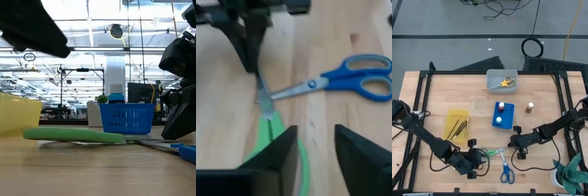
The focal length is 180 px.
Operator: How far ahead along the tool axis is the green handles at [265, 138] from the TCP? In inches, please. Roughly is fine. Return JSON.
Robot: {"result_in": 3}
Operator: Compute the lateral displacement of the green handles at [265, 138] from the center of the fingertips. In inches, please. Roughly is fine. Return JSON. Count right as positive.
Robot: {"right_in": -2}
